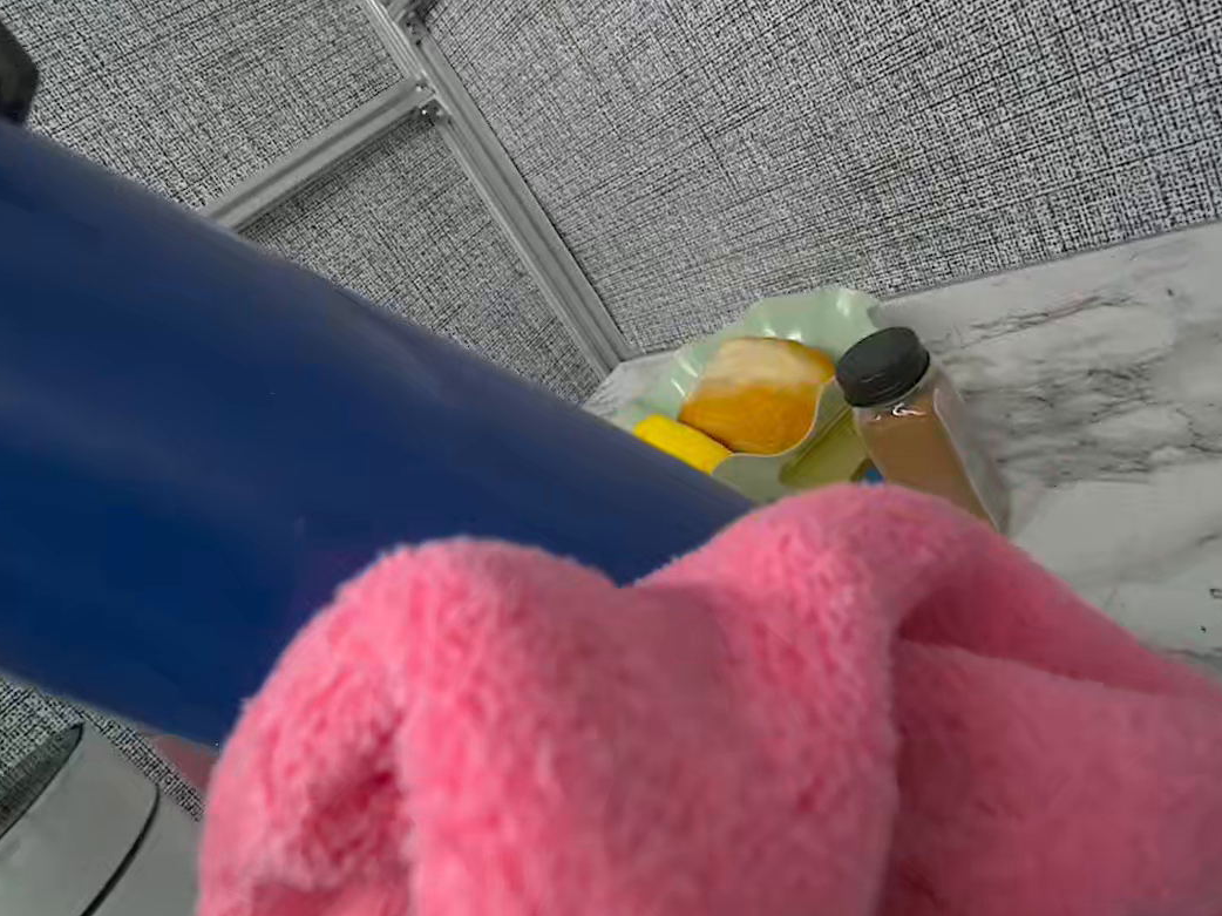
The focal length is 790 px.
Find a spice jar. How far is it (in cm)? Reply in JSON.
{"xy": [909, 413], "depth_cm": 36.8}
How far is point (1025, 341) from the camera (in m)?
0.524
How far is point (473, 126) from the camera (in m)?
0.916
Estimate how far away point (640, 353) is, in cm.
99.2
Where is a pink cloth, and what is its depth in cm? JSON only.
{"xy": [534, 731], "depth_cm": 5.4}
